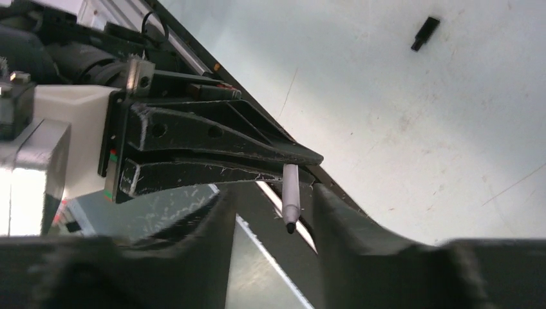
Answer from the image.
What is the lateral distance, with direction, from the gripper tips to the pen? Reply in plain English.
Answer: To be in line with the pen, the fingertips should slide 10 mm right.
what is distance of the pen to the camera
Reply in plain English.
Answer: The distance between the lens and the pen is 168 mm.
